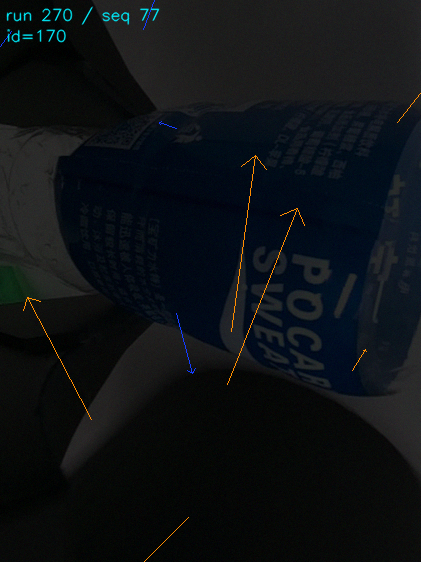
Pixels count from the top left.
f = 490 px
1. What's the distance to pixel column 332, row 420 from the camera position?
approximately 23.3 cm
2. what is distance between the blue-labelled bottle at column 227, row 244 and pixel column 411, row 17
approximately 12.1 cm
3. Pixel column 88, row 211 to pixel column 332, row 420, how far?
approximately 17.9 cm
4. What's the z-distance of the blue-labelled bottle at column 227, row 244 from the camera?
approximately 7.7 cm
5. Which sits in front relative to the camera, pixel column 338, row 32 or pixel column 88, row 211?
pixel column 88, row 211
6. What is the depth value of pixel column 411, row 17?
approximately 14.6 cm
